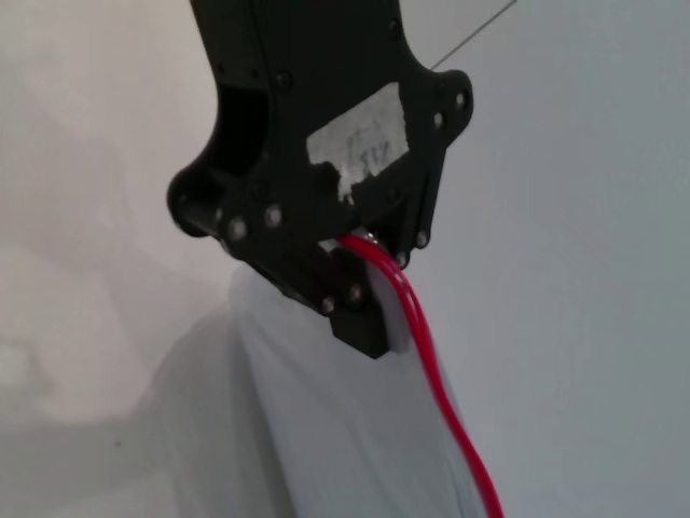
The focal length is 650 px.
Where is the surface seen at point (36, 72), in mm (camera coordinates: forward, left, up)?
(325, 156, 92)

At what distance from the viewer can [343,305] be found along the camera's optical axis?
18.6cm

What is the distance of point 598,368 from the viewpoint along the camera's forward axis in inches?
13.92

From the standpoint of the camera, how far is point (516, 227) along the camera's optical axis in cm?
40.8

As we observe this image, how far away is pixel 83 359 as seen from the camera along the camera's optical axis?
0.30 metres

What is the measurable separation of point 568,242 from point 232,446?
21.9 centimetres

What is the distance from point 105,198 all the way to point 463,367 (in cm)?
23.3

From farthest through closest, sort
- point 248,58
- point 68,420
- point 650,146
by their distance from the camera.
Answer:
point 650,146 → point 68,420 → point 248,58

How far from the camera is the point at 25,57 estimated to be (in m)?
0.32

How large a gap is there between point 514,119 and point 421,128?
0.902 feet

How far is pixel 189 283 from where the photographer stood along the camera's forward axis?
335mm

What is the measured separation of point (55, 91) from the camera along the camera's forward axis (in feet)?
1.07

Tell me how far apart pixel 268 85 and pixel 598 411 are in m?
0.28

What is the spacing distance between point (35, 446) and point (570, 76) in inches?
13.85

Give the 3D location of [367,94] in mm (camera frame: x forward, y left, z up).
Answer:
(155, -4, 39)

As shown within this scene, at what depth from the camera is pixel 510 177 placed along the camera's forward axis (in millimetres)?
419

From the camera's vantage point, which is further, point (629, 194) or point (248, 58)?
point (629, 194)

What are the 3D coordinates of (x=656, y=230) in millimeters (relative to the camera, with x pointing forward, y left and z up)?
(350, -161, 16)

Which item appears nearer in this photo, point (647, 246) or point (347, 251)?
point (347, 251)

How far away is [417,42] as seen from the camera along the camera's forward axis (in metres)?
0.50

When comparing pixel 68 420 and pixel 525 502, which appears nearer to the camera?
pixel 68 420

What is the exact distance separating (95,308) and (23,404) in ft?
0.17

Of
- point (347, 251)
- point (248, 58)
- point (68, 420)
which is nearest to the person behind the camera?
point (248, 58)
